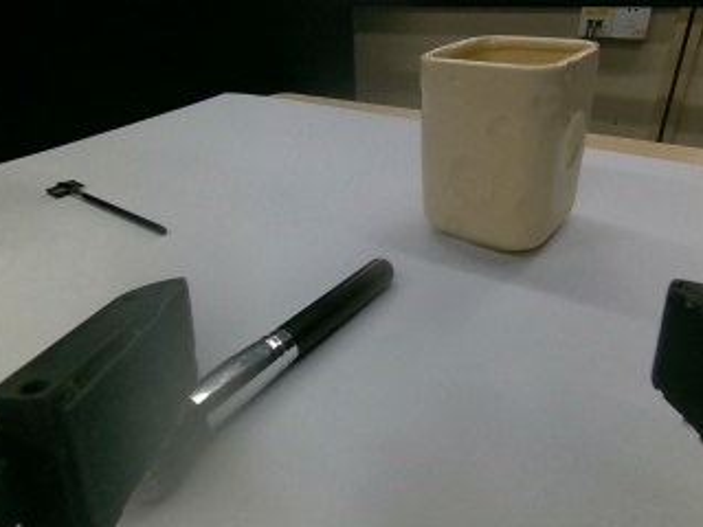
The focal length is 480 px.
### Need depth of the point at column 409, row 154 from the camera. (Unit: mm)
430

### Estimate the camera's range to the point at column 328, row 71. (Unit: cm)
134.8

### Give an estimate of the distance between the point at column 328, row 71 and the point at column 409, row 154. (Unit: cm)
102.6

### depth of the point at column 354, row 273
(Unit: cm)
25.7

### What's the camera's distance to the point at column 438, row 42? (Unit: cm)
151.9

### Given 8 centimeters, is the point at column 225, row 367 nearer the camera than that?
no

